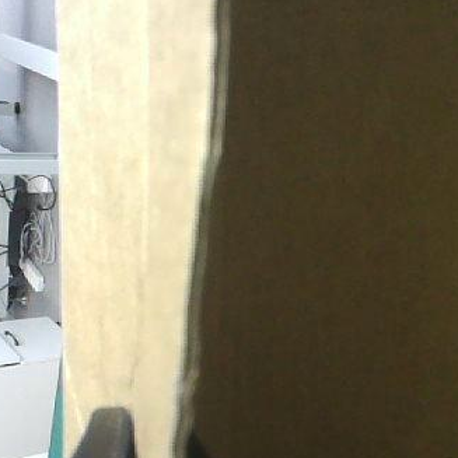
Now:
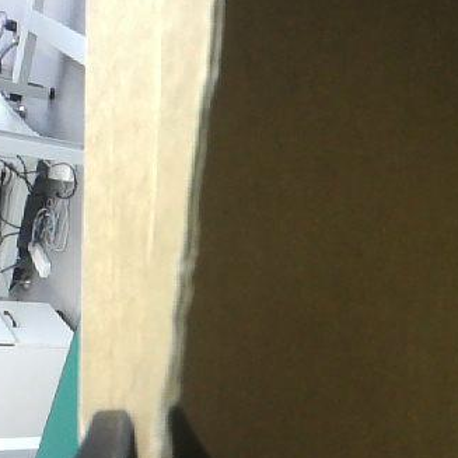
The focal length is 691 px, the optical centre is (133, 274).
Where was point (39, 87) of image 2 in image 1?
[4, 103]
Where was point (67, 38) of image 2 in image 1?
[23, 51]
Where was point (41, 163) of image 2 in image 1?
[17, 178]
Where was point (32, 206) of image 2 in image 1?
[16, 223]
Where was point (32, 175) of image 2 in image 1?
[11, 192]
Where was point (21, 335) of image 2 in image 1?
[25, 352]
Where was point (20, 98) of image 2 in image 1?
out of view
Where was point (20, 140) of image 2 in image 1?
out of view
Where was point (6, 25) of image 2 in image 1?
out of view
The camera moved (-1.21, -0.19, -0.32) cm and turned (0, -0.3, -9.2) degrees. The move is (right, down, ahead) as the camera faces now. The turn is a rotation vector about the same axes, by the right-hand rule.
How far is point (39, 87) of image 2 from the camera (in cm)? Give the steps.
Match in image 1: (4, 103)
Lens distortion: small
Without the rotation = (4, 103) rotated by (0, 0.3, 9.2) degrees = (37, 85)
Parallax in x = 37 − 39 = -2 px, too small to triangulate
Depth by eye ≈ 293.1 cm
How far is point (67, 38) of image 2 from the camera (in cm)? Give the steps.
Match in image 1: (23, 51)
Lens distortion: small
Without the rotation = (23, 51) rotated by (0, 0.3, 9.2) degrees = (64, 37)
Parallax in x = 64 − 67 = -3 px, too small to triangulate
Depth by eye ≈ 257.6 cm
